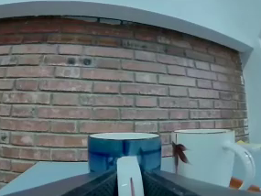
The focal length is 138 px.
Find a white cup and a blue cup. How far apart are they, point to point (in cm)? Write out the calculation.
White cup: pixel (206, 156), depth ≈ 12.5 cm
Blue cup: pixel (123, 144), depth ≈ 11.0 cm
Offset in the image plane ≈ 8.4 cm
Depth offset = 12.5 - 11.0 = 1.5 cm
Distance = √(offset in the image plane² + depth offset²) = √(8.4² + 1.5²) = 8.5 cm
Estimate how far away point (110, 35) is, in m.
0.622
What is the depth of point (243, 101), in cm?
79.9
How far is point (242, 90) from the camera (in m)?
0.807
